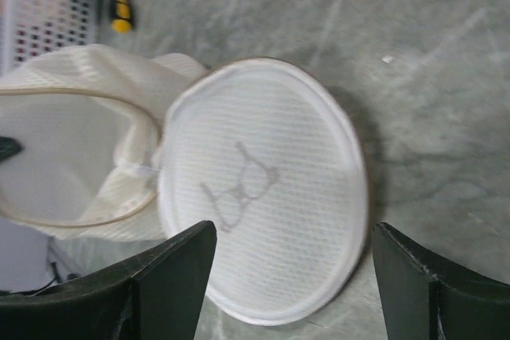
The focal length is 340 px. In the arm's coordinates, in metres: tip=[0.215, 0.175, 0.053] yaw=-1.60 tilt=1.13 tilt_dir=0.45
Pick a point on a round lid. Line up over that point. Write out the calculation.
Round lid: pixel (262, 174)
Going straight down, the gripper lands at: (346, 226)
Offset right in the picture ~ -0.052 m
Offset up in the picture ~ 0.029 m
Picture right, in the arm's axes = (cos(yaw), sin(yaw)) = (cos(-1.60), sin(-1.60)) = (-0.029, -1.000)
Picture up, in the arm's axes = (-sin(yaw), cos(yaw)) = (1.000, -0.029)
Move = offset right * picture right + offset up * picture up = -0.052 * (-0.029, -1.000) + 0.029 * (1.000, -0.029) = (0.031, 0.051) m
Target = tip + move = (0.215, 0.175) + (0.031, 0.051) = (0.246, 0.226) m
Length of the move = sqrt(0.031**2 + 0.051**2) = 0.060 m
Already lined up (within 0.02 m)? 0.060 >= 0.02, so no
